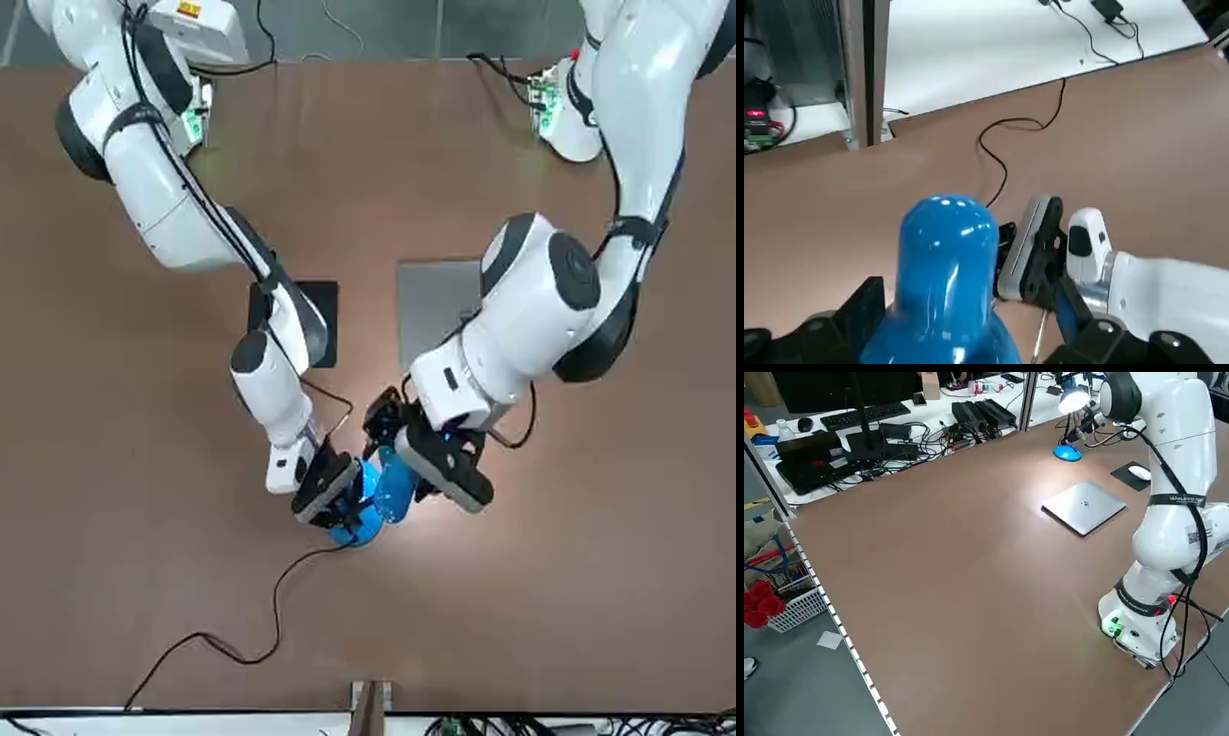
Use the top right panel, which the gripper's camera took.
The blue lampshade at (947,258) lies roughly 32 mm from the fingertips.
